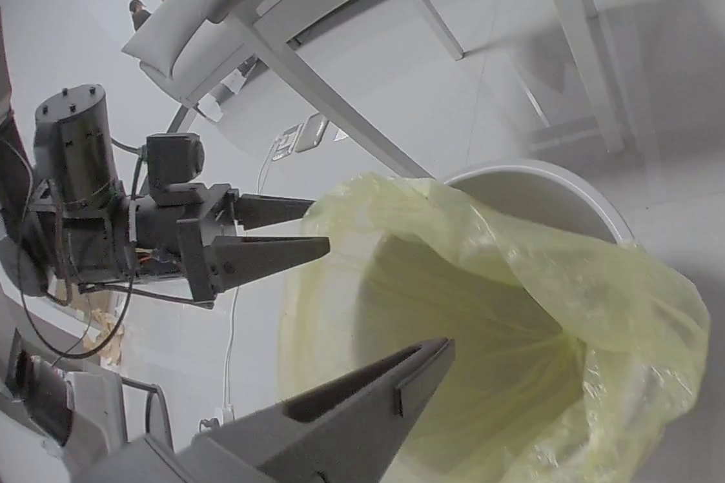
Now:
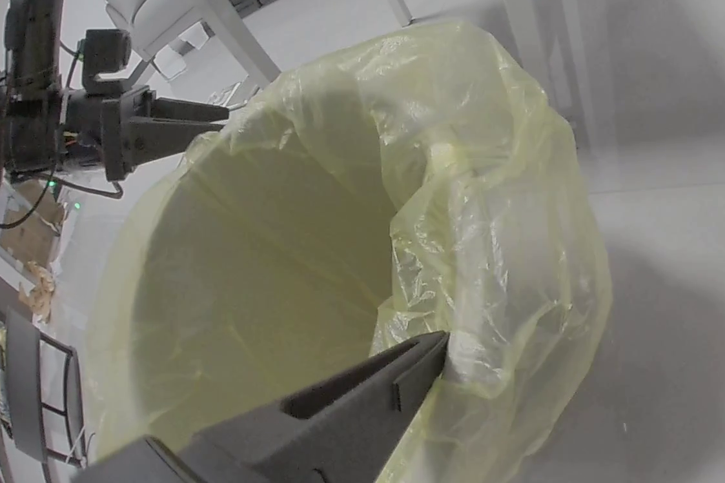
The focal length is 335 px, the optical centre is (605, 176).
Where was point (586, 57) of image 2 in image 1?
[631, 79]
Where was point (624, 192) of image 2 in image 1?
[680, 200]
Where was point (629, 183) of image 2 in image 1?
[682, 192]
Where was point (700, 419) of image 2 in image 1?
out of view
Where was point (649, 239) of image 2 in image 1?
[704, 237]
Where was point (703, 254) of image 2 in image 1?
out of view
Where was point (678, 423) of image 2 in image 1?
out of view
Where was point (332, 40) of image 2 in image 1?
[388, 79]
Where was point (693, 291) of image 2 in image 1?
out of view
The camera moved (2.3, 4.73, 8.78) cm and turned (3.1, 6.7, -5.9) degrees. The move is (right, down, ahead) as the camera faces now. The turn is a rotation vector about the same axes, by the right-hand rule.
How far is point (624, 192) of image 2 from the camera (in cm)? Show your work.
In image 1: (680, 200)
Lens distortion: small
Without the rotation = (680, 200) rotated by (-3.1, -6.7, 5.9) degrees = (636, 223)
Disparity in y = 223 - 192 = 31 px
Pixels from centre = 223 - 176 = 47 px
Depth = (focal length · move down - pixels from centre · move ahead) / disparity = (335 · 4.73 - 47 · 8.78) / 31 = (1584.55 - 412.66) / 31 = 1171.89 / 31 = 37.8 cm
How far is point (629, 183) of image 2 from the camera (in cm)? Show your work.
In image 1: (682, 192)
Lens distortion: small
Without the rotation = (682, 192) rotated by (-3.1, -6.7, 5.9) degrees = (639, 215)
Disparity in y = 215 - 183 = 32 px
Pixels from centre = 215 - 176 = 39 px
Depth = (focal length · move down - pixels from centre · move ahead) / disparity = (335 · 4.73 - 39 · 8.78) / 32 = (1584.55 - 342.42) / 32 = 1242.13 / 32 = 38.8 cm
